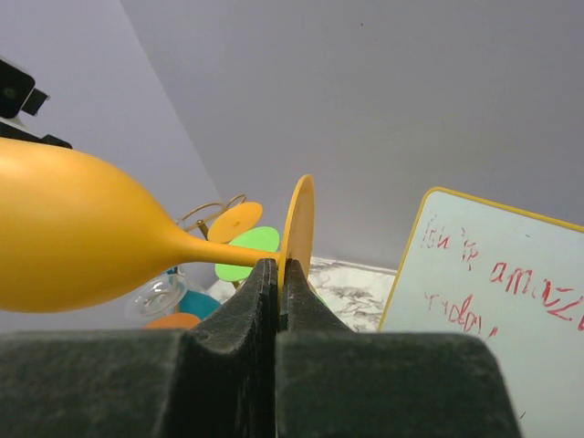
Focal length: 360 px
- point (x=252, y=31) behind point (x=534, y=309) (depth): 22.3 centimetres
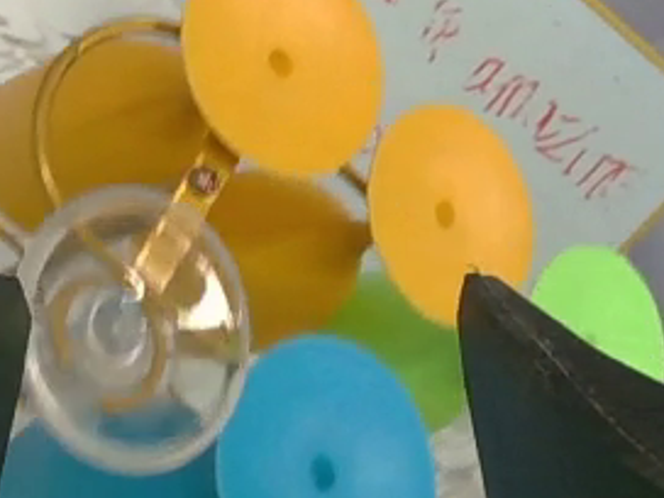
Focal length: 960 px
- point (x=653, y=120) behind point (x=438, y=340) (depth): 28.9 centimetres
